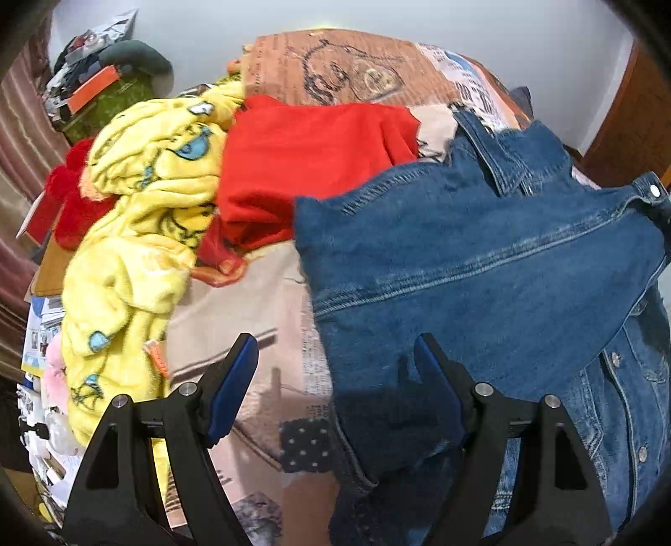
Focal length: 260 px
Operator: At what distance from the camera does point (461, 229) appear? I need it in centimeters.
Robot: 19.3
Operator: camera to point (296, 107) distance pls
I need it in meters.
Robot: 0.303
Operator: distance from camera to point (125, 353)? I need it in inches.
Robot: 7.6
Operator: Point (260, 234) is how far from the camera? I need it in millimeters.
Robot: 258
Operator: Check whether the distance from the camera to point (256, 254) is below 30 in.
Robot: Yes.
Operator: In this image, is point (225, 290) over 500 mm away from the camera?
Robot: No.
